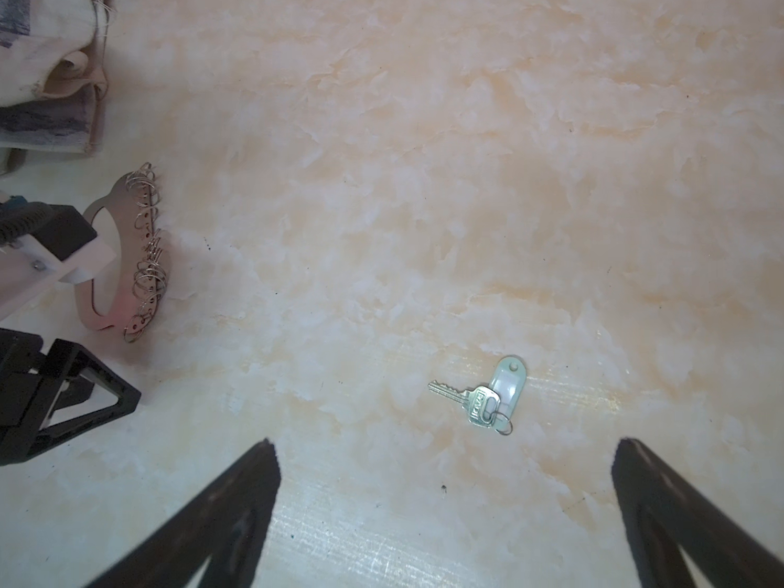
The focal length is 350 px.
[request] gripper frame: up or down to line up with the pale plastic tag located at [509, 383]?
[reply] Down
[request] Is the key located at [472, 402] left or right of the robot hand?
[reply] Right
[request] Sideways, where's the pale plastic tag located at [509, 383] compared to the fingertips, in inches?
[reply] Right by 1.8 in
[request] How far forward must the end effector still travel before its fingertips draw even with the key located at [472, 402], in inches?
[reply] 4.9 in
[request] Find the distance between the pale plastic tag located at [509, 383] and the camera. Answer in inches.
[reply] 10.1 in
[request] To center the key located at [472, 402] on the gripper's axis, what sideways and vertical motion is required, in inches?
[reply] Right by 0.8 in, down by 4.4 in
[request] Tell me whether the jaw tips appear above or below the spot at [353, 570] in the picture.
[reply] Above
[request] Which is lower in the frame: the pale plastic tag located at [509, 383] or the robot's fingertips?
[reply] The robot's fingertips
